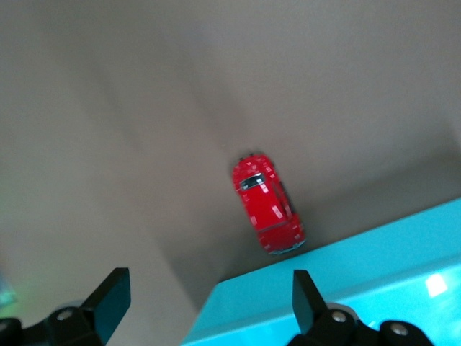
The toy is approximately 4.0 cm in width.
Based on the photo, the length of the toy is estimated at 9.5 cm.
